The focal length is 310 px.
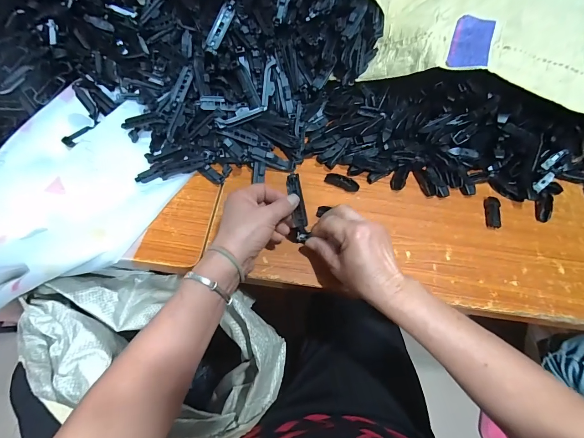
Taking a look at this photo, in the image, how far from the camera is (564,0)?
17.47 inches

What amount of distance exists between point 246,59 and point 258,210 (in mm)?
259

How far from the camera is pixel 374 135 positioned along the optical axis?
486 mm

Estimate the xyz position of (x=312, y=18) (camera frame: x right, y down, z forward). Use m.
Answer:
(0.030, -0.291, 0.443)

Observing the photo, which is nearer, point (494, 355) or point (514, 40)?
point (494, 355)

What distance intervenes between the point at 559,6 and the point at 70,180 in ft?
2.42

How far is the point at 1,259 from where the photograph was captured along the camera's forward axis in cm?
36.2

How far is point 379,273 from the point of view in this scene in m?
0.33

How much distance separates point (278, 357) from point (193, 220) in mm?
236

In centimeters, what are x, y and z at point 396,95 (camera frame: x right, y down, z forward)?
(17.2, -20.3, 50.4)

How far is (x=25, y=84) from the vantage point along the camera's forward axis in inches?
18.10

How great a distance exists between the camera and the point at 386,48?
49.1 cm

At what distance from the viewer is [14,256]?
36.6cm

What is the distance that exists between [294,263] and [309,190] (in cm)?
12.0

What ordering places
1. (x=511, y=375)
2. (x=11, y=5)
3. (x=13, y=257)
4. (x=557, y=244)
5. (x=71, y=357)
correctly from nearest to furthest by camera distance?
(x=511, y=375), (x=13, y=257), (x=71, y=357), (x=557, y=244), (x=11, y=5)

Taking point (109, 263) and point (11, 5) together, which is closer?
point (109, 263)

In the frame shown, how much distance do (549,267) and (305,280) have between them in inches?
13.48

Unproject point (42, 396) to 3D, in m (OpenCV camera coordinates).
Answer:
(-0.300, 0.213, 0.368)

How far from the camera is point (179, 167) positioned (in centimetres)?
45.2

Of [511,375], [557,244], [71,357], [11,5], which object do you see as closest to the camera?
[511,375]

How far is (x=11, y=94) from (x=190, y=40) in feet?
0.92

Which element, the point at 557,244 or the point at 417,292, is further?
the point at 557,244

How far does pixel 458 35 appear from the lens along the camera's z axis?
17.42 inches
